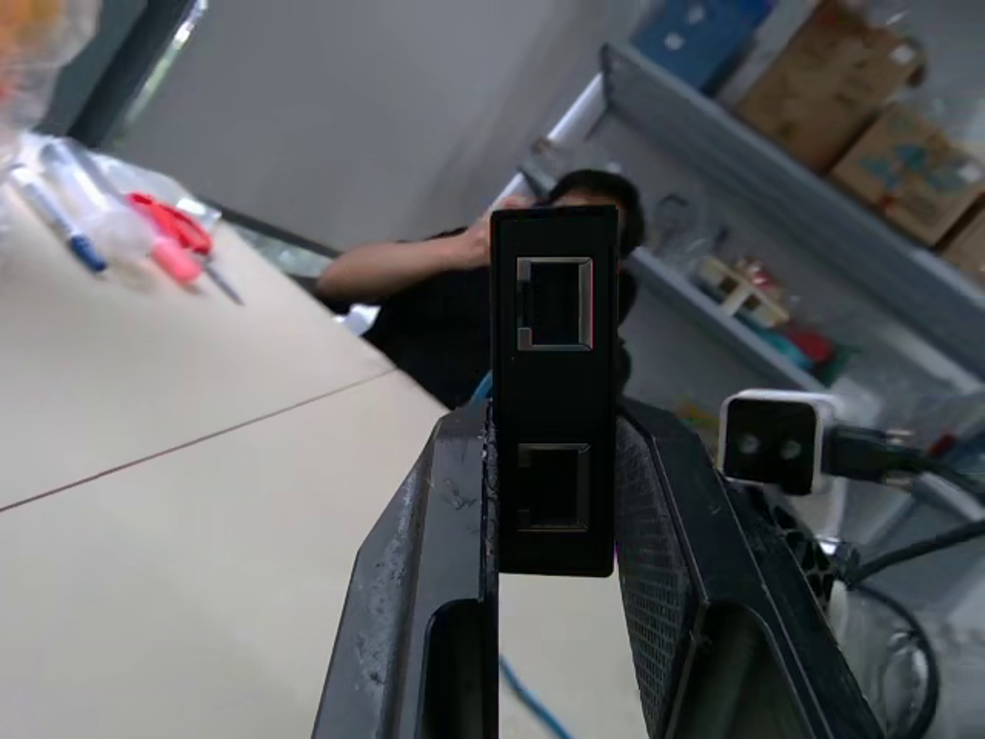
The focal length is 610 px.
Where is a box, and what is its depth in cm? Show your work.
Position in the image: (904, 168)
Endpoints: (864, 135), (959, 216)
Span in pixels = sqrt((959 - 864)^2 + (216 - 135)^2) = 125 px
True span: about 24.5 cm
Depth = focal length * true span / span in pixels = 610 * 24.5 / 125 = 119.6 cm
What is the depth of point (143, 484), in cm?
29.2
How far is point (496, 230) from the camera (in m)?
0.09
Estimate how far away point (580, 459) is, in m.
0.09
